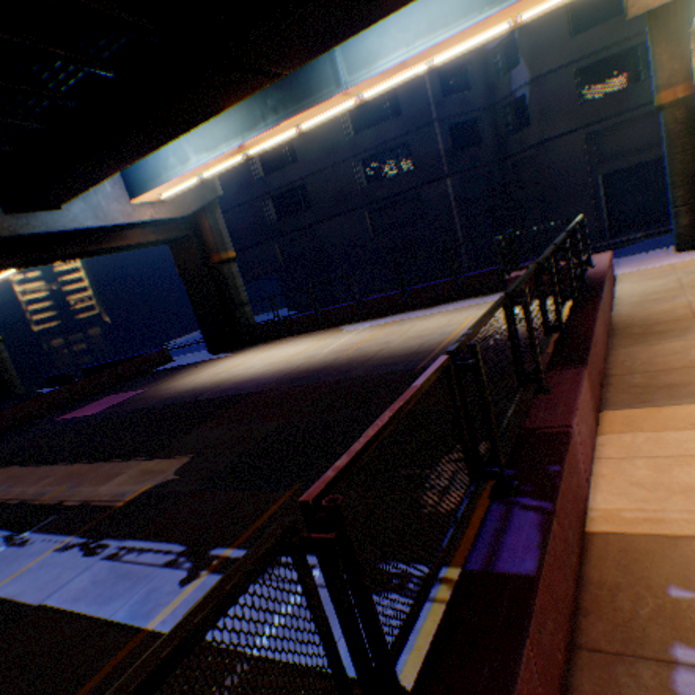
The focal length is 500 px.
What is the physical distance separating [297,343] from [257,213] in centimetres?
1790

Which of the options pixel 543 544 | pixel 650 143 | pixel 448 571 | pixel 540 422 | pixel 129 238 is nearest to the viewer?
pixel 543 544

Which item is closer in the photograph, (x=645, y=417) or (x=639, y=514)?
(x=639, y=514)

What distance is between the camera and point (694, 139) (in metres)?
16.8

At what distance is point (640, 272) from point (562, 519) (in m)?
14.8

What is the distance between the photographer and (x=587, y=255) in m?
13.9

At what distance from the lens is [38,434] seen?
1875 cm

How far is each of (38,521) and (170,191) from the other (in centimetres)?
1574

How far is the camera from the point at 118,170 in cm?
1641

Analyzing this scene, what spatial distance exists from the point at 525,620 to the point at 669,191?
61.0ft

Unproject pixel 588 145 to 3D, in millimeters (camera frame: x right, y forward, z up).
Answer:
(12171, 27760, 10100)

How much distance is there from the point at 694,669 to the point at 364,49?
16.4 meters

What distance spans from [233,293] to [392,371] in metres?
16.0

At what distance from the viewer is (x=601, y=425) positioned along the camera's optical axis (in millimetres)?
6983

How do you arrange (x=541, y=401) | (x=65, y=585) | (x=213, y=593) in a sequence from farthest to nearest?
(x=65, y=585) → (x=541, y=401) → (x=213, y=593)

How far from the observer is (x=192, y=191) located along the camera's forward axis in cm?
2457

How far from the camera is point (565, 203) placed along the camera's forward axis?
1128 inches

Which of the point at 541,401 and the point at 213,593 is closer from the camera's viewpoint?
the point at 213,593

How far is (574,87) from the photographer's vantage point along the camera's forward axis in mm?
27158

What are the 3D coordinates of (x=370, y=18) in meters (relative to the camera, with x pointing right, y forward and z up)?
(0.42, 11.67, 6.97)

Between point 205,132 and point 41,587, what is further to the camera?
point 205,132

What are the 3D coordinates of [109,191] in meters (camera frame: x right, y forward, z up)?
(-9.64, 20.45, 6.18)

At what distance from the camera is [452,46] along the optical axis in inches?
603
